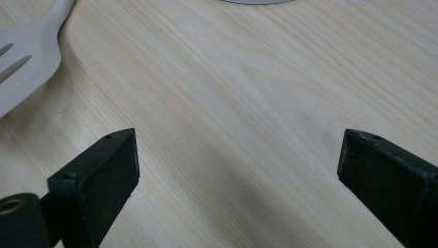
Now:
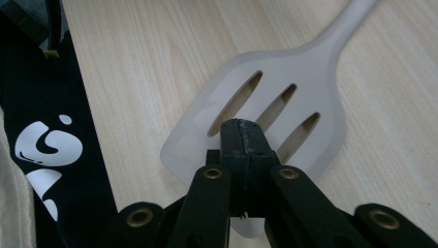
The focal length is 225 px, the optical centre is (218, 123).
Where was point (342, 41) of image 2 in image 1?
[64, 15]
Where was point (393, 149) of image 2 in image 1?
[110, 76]
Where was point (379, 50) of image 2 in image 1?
[93, 14]
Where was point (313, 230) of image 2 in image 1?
on the gripper
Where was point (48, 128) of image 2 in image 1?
out of view
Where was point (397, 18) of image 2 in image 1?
out of view
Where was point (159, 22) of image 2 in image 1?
out of view
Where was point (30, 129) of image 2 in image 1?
out of view
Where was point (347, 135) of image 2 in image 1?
[79, 77]
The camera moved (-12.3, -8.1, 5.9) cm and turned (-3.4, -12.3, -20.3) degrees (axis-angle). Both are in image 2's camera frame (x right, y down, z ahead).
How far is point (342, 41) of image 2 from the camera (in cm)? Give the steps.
Match in image 1: (64, 15)
Lens distortion: small
Without the rotation = (64, 15) rotated by (3.4, 12.3, 20.3) degrees = (166, -27)
Parallax in x = 166 - 342 = -176 px
Pixels from centre = 166 - 218 = -52 px
Depth = (focal length * move right - pixels from centre * move ahead) / parallax = (225 * (-12.3) - (-52) * 5.9) / (-176) = (-2767.5 - (-306.8)) / (-176) = -2460.7 / (-176) = 14.0 cm
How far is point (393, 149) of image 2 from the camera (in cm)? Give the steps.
Match in image 1: (110, 76)
Lens distortion: small
Without the rotation = (110, 76) rotated by (3.4, 12.3, 20.3) degrees = (186, 41)
Parallax in x = 186 - 393 = -207 px
Pixels from centre = 186 - 218 = -32 px
Depth = (focal length * move right - pixels from centre * move ahead) / parallax = (225 * (-12.3) - (-32) * 5.9) / (-207) = (-2767.5 - (-188.8)) / (-207) = -2578.7 / (-207) = 12.5 cm
